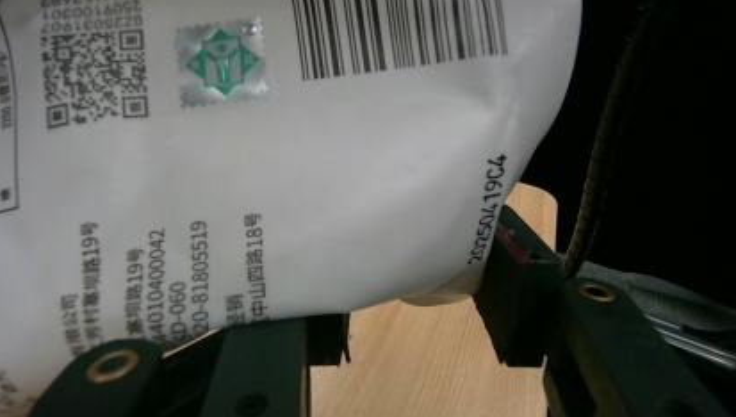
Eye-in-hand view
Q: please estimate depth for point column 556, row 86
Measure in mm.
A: It's 65 mm away.
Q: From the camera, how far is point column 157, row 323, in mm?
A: About 62 mm from the camera.
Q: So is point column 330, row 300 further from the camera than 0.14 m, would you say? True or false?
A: false
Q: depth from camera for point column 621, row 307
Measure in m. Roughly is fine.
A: It's about 0.06 m away.
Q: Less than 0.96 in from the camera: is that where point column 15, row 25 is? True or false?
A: false
